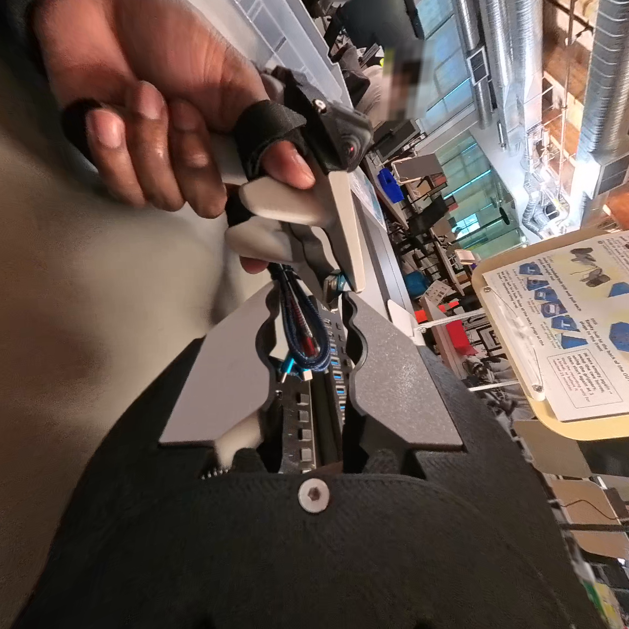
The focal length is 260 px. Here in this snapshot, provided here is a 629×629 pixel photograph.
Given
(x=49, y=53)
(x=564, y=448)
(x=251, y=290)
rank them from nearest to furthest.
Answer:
1. (x=49, y=53)
2. (x=251, y=290)
3. (x=564, y=448)

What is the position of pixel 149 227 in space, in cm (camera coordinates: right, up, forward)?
(-11.3, 6.0, 18.1)

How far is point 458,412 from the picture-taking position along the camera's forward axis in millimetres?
72

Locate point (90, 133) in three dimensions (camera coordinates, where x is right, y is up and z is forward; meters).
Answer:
(-0.101, 0.082, 0.119)

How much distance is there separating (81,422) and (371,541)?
0.135 m

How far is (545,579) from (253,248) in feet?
0.532

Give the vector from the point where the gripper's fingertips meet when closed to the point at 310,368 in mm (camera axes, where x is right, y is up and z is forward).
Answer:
(-2, -48, 18)

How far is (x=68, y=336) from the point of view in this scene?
125 mm

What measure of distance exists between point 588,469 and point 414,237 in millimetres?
3285

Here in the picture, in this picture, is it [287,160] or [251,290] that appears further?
[251,290]

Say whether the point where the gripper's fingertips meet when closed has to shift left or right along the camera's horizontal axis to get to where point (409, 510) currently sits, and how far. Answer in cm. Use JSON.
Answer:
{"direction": "right", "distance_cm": 1.9}

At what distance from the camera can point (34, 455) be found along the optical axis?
103 mm

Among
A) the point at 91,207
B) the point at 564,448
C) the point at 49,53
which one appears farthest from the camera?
the point at 564,448

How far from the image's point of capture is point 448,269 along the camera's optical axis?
417.5cm

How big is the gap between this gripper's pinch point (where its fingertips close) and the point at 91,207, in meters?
0.140

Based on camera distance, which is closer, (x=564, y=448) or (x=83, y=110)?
(x=83, y=110)

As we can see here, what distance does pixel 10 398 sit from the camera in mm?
104

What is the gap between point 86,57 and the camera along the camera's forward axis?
0.124m

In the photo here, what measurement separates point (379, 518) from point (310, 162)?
15.3 centimetres

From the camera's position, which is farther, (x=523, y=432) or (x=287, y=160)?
(x=523, y=432)

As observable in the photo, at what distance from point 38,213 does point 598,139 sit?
4.777 metres

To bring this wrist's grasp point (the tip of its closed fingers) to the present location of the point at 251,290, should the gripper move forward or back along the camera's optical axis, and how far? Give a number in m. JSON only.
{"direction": "forward", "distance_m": 0.081}

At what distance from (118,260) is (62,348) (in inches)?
2.34

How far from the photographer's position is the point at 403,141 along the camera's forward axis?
1.892 m

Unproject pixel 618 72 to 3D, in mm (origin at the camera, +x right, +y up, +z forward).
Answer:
(2679, 2131, 2325)

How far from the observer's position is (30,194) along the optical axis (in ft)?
0.444

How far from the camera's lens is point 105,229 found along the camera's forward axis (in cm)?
15.8
